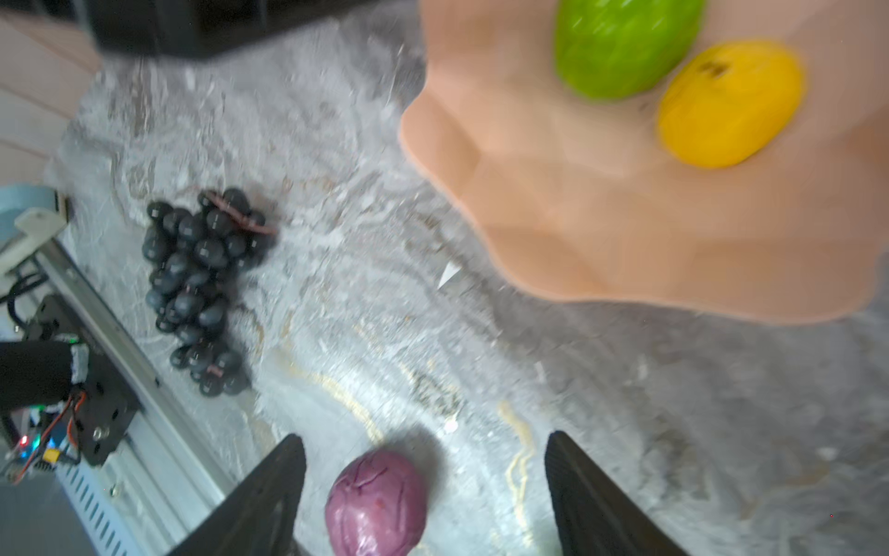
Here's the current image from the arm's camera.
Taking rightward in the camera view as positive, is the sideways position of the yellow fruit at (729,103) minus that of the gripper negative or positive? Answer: Positive
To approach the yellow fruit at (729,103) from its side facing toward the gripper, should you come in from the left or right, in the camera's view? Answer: Left
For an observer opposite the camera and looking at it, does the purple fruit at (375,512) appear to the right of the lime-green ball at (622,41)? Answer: Yes
